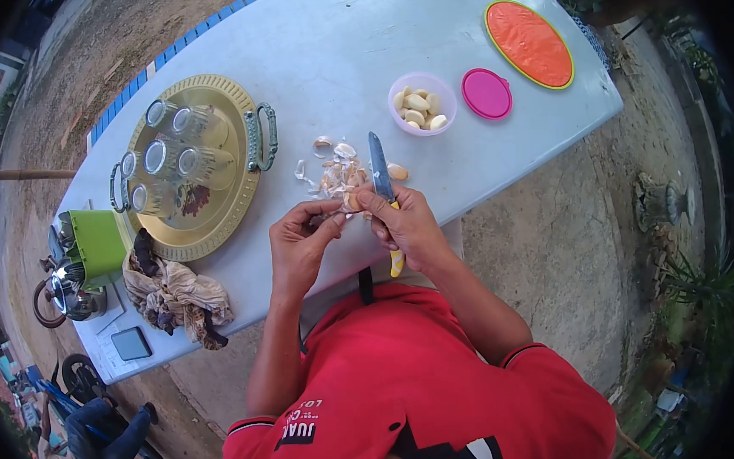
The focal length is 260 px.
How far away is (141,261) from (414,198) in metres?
0.473

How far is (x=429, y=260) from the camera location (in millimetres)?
306

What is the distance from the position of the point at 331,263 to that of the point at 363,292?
10.3cm

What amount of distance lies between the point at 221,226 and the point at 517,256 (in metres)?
1.158

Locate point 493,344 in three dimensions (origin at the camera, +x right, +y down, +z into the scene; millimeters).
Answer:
(181, 163, 316)

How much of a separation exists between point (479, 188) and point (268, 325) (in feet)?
1.235

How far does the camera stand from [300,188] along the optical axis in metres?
0.383

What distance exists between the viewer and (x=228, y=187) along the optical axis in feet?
1.218

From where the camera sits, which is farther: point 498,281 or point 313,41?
point 498,281

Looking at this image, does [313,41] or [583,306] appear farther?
[583,306]

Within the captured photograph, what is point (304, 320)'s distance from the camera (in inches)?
19.40

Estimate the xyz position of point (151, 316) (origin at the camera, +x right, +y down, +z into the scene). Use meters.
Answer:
(-0.409, 0.166, 0.351)

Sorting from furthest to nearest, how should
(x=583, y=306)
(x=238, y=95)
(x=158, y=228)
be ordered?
1. (x=583, y=306)
2. (x=158, y=228)
3. (x=238, y=95)

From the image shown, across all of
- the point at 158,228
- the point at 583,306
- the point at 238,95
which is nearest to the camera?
the point at 238,95

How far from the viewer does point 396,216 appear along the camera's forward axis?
1.005 ft

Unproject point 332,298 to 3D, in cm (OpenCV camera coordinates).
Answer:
(-6.9, 13.7, 50.4)

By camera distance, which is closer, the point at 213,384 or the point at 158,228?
the point at 158,228

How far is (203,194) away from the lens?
1.245 ft

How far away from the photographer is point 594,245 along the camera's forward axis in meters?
1.031

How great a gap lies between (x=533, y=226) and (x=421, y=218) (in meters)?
1.041

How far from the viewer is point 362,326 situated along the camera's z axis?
0.382m

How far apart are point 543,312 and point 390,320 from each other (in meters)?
1.127

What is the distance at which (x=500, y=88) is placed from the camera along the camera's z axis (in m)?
0.368
